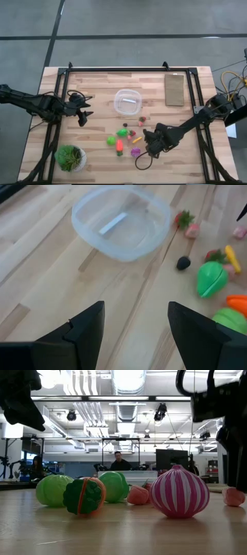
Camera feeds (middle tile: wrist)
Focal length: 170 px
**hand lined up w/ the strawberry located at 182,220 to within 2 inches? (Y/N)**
N.

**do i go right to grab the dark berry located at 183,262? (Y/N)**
Y.

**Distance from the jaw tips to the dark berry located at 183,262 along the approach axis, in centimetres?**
I'd say 20 centimetres.

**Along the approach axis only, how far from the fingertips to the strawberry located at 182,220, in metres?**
About 0.29 metres.

